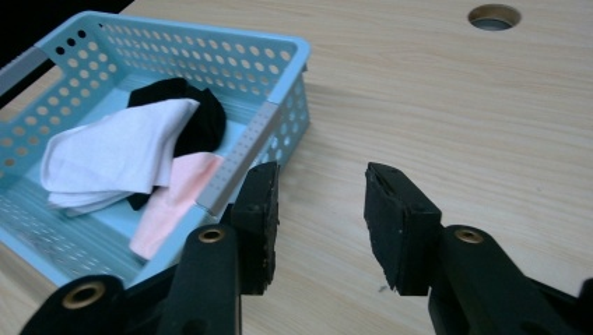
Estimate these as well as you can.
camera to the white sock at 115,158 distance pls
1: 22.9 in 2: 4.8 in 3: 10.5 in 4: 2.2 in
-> 3
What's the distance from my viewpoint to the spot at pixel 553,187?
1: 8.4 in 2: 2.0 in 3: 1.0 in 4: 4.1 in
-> 1
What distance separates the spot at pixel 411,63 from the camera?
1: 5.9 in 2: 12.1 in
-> 2
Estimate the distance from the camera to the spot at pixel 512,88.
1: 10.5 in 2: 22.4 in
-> 1
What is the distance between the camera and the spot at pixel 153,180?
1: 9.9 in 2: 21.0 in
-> 1
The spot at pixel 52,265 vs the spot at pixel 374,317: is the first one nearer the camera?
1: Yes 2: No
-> 1
